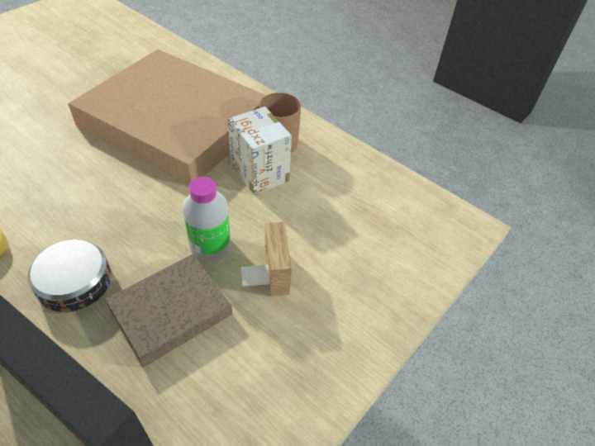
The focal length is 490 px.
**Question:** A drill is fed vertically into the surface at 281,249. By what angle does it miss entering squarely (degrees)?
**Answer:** 0

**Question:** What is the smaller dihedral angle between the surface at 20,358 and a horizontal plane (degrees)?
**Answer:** 0

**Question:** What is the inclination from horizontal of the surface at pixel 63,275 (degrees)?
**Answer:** 0

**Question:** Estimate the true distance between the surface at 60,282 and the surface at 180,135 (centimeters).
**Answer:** 26.9

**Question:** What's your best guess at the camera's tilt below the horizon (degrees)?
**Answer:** 49

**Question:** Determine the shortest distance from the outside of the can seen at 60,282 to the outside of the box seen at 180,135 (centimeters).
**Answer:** 16.1

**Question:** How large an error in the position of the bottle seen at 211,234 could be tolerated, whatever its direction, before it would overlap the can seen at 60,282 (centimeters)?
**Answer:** 9.7

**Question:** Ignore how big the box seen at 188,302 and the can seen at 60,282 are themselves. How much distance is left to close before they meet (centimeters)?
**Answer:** 1.7

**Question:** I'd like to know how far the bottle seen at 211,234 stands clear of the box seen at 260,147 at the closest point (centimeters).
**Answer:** 7.9

